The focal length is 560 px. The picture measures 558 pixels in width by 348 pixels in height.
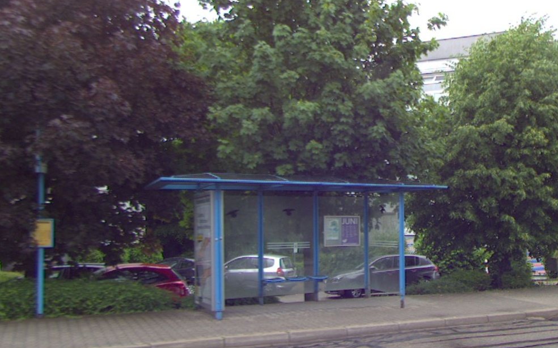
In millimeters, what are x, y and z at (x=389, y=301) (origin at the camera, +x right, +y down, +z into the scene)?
(2250, 2485, 10987)

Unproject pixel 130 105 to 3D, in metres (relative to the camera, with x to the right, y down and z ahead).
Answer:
(-2.83, -1.26, 11.58)

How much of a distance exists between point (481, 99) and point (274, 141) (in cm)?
608

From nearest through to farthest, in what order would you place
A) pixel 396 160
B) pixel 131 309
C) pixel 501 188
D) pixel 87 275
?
pixel 131 309, pixel 87 275, pixel 396 160, pixel 501 188

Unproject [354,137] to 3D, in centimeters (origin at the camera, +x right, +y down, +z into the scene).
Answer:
(153, -70, 1114)

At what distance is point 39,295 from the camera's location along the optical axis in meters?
10.0

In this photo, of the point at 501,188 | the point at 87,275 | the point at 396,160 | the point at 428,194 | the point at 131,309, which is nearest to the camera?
the point at 131,309

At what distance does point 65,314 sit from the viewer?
1003 cm

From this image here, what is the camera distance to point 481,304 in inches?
421

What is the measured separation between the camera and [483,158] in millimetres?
14102

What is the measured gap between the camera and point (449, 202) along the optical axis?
1457 cm

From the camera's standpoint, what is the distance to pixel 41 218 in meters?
10.1

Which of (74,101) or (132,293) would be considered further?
(132,293)

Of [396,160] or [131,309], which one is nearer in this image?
[131,309]

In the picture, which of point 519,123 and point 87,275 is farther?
point 519,123

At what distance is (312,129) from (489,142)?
5.51 metres

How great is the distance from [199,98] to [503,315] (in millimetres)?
7364

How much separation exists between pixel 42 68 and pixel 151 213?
5.13m

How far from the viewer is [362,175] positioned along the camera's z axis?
39.7 ft

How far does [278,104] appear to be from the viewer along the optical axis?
1071 cm

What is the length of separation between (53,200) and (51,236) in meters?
0.92

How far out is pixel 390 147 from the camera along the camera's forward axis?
1126 cm

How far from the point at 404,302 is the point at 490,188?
481cm
